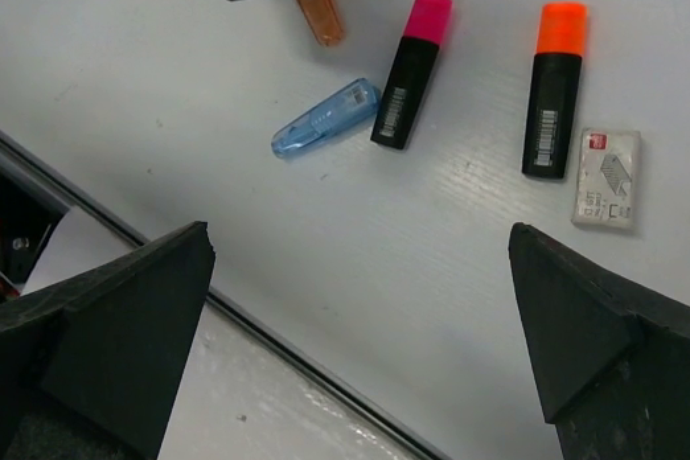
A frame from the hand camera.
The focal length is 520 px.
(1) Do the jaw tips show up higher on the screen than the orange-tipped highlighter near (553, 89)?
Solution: nope
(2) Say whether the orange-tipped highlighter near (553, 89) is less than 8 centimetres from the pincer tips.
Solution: nope
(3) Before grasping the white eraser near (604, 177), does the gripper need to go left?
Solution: nope
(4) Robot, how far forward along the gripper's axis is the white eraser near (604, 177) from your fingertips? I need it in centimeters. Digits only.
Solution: 9.4
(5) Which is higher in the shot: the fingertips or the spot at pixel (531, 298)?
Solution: the fingertips
